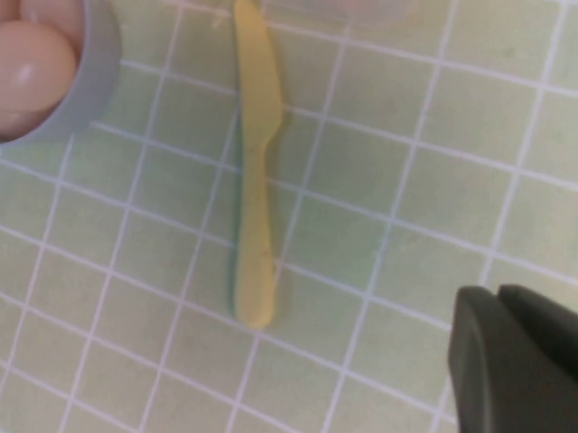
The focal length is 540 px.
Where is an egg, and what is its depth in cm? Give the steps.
Pixel: (39, 59)
Edge pixels: (38, 24), (38, 110)
Size in pixels = 110 − 24 = 86 px
Physical size ≈ 4.0 cm
Depth = focal length × physical size / size in pixels = 540 × 4.0 / 86 = 25.1 cm
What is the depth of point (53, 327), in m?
0.327
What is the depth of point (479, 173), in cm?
26.1
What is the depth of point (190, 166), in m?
0.304
